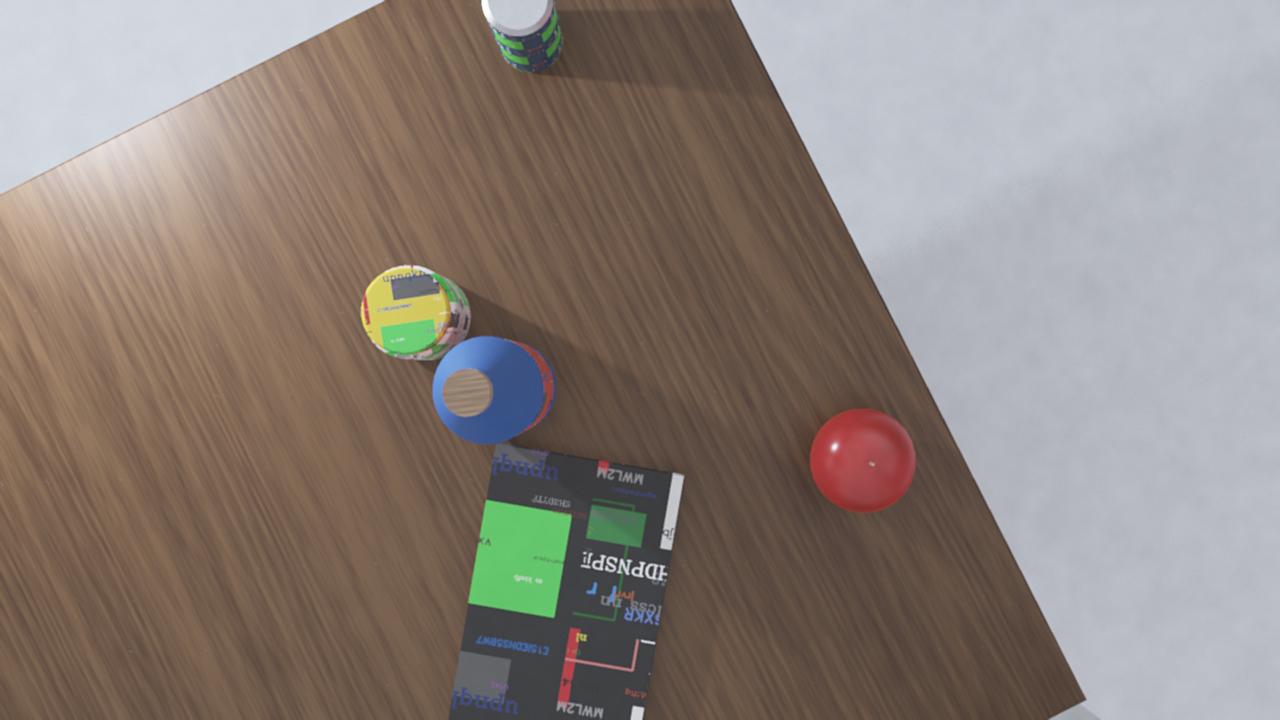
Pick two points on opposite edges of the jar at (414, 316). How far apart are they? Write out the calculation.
Physical size ≈ 6.9 cm
Edges: (394, 356), (436, 273)
Size in the image = √((436 - 394)² + (356 - 273)²) = 93 px
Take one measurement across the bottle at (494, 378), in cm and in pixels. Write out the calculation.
Physical size ≈ 7.4 cm
Edges: (494, 337), (494, 443)
Size in the image = 443 - 337 = 106 px
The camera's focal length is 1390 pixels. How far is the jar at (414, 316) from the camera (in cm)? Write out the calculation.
Distance = focal length · physical size / size in the image = 1390 · 6.9 / 93 = 103.1 cm
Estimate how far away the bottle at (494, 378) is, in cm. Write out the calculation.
Distance = focal length · physical size / size in the image = 1390 · 7.4 / 106 = 97.0 cm
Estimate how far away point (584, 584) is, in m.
1.142
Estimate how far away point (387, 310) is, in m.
1.045
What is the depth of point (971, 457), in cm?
196.4
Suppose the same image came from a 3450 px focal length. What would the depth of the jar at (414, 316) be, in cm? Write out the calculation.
Distance = focal length · physical size / size in the image = 3450 · 6.9 / 93 = 256.0 cm
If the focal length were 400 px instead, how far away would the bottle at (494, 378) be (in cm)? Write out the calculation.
Distance = focal length · physical size / size in the image = 400 · 7.4 / 106 = 27.9 cm
